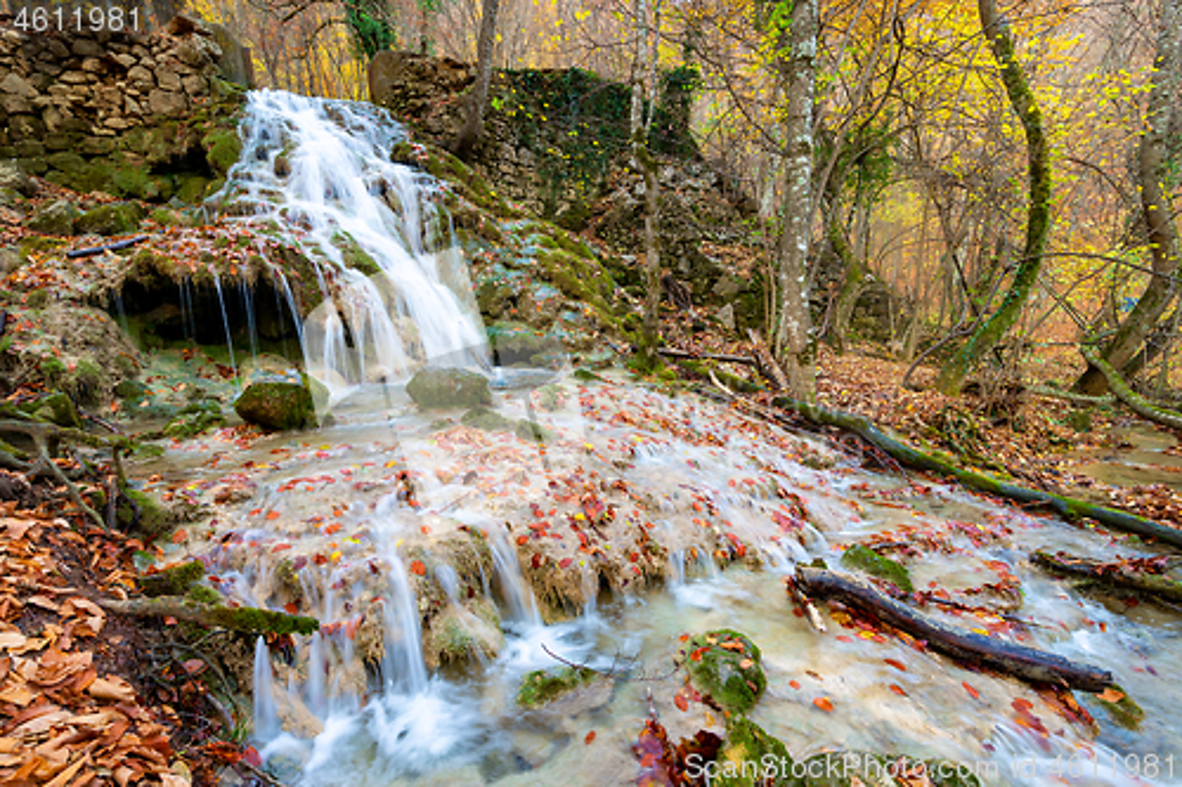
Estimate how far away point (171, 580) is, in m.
3.000
